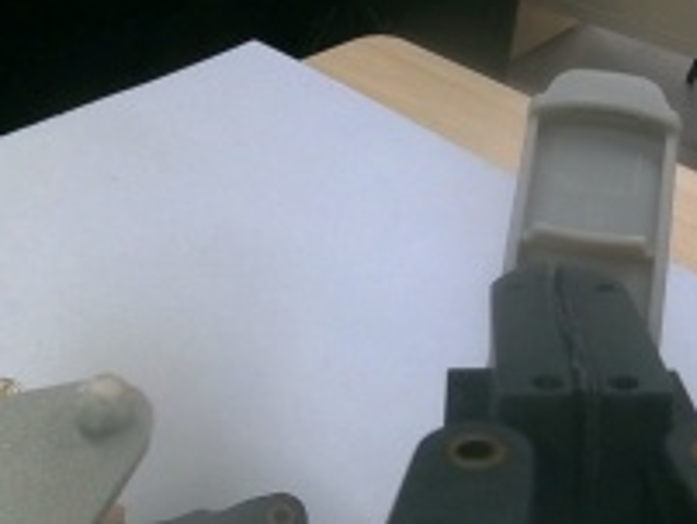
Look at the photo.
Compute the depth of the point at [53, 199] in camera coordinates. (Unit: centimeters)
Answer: I'd estimate 37.6 cm.
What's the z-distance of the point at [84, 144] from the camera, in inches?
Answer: Approximately 16.3 in.
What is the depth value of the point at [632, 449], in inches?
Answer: Roughly 3.0 in.
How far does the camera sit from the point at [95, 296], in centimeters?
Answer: Around 32.1 cm.
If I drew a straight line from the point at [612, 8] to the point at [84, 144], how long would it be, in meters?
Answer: Around 1.237 m.
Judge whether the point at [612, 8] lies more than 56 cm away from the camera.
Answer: yep
